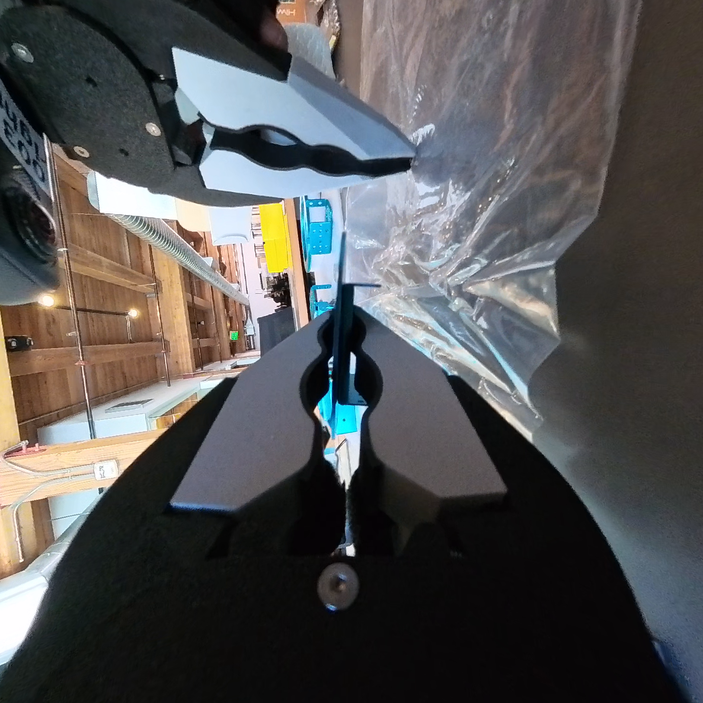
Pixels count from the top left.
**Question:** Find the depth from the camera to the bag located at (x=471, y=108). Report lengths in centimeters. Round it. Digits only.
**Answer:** 12

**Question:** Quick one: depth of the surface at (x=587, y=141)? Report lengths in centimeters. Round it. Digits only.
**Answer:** 8

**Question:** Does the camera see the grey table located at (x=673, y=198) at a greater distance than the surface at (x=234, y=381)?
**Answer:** No

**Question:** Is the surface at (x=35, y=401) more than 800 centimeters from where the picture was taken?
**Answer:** No

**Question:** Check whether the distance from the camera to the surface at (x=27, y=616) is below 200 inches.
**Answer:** Yes

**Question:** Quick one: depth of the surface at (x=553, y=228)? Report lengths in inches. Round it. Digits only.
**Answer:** 4

